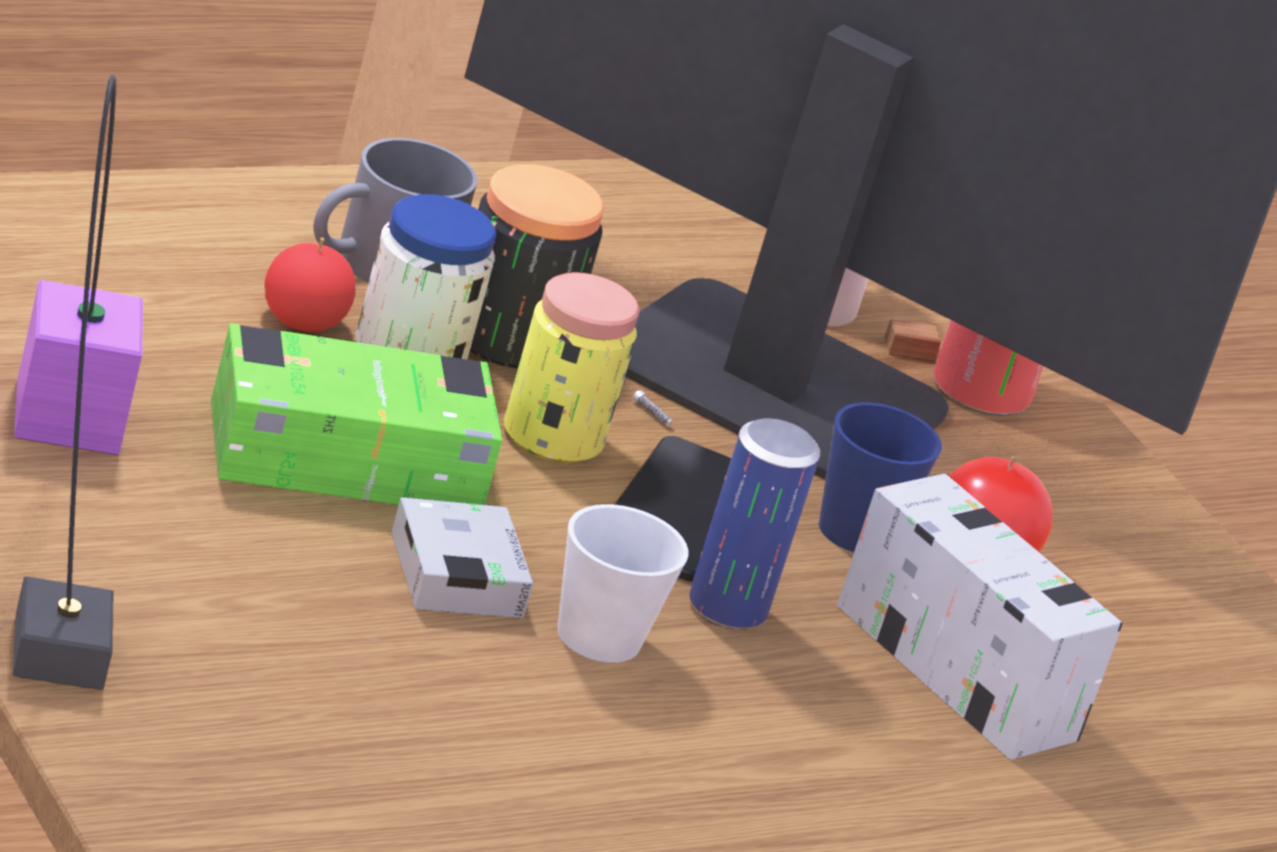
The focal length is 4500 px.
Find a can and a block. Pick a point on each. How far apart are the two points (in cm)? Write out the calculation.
Can: at (754, 524), depth ~ 285.6 cm
Block: at (912, 339), depth ~ 326.5 cm
Difference across the image ~ 17.7 cm
Depth difference = 326.5 - 285.6 = 40.9 cm
Distance = sqrt(difference across the image**2 + depth difference**2) = sqrt(17.7**2 + 40.9**2) = 44.6 cm
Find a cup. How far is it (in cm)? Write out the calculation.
Position in the image: (616, 580)
Opposite edges: (573, 649), (642, 512)
Size in the image = sqrt((642 - 573)**2 + (649 - 512)**2) = 153 px
True size ~ 9.8 cm
Distance = focal length * true size / size in the image = 4500 * 9.8 / 153 = 288.2 cm
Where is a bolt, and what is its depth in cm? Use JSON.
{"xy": [651, 407], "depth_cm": 310.5}
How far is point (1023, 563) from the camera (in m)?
2.877
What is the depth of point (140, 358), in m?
2.853
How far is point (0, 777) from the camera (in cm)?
412.0
